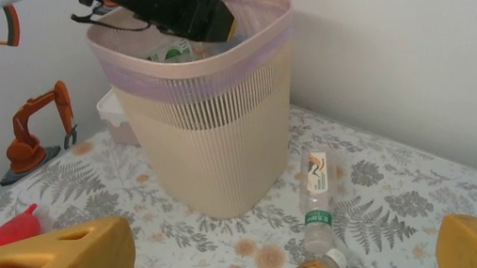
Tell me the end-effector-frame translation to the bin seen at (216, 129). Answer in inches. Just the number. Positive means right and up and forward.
(-3.4, -6.8, 13.4)
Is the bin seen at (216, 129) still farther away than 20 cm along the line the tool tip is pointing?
Yes
